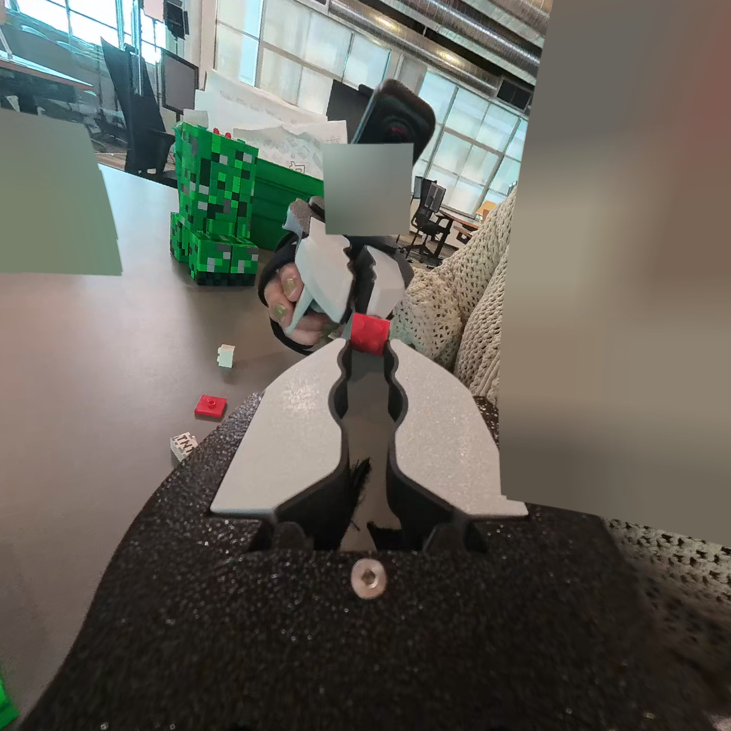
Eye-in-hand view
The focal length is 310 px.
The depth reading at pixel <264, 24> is 467 cm.
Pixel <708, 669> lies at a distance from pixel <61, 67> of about 614 cm.
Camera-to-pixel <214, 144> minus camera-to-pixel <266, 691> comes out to 27 cm.
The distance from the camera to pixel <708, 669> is 19 cm.
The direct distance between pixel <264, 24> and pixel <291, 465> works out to 712 cm.
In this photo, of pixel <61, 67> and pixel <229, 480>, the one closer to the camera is pixel <229, 480>.
